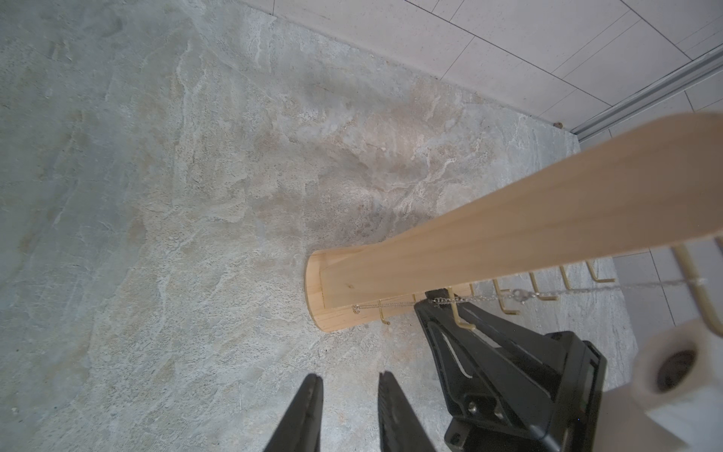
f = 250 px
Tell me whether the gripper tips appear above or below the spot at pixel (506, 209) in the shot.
below
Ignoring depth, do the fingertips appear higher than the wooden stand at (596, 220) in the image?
no
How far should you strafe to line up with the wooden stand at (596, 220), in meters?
right: 0.065
